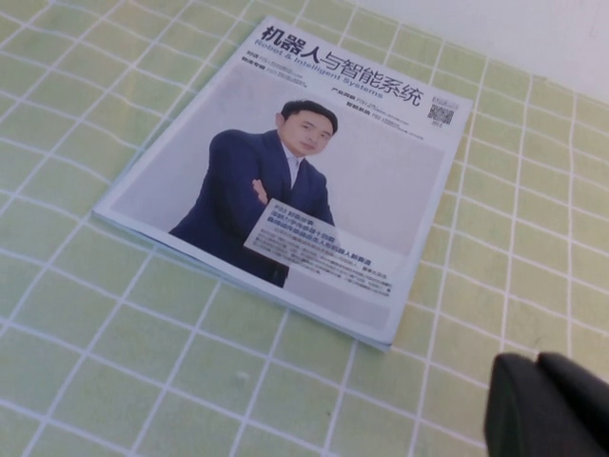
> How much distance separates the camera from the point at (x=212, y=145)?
About 0.436 m.
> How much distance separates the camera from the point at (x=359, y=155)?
About 0.467 m.
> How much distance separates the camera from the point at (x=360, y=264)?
About 0.402 m.
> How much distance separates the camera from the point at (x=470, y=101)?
About 0.545 m.
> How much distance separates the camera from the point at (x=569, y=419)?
About 0.088 m.
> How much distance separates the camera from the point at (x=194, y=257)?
About 0.375 m.
